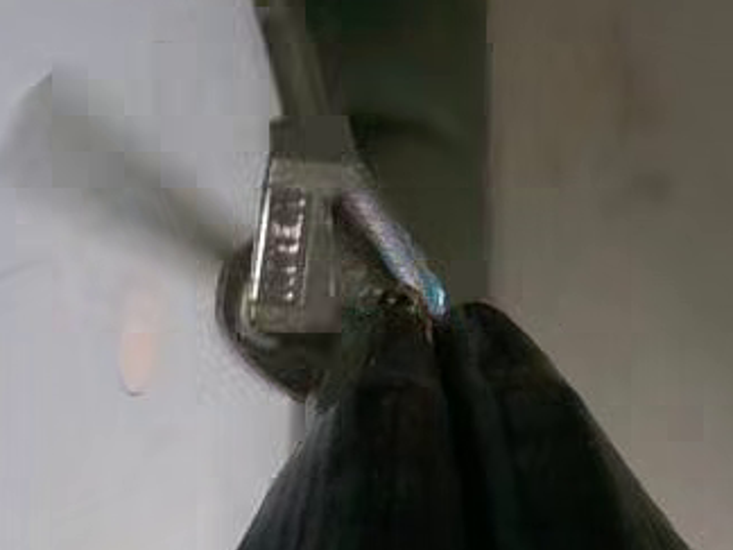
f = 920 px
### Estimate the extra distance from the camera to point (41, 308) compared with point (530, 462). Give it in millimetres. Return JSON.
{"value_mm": 202}

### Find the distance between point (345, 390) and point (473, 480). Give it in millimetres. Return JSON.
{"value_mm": 12}

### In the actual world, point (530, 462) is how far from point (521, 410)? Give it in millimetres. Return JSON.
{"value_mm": 5}

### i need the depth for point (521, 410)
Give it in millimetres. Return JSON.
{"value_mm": 74}

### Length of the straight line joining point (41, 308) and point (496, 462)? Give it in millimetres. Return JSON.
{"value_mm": 228}

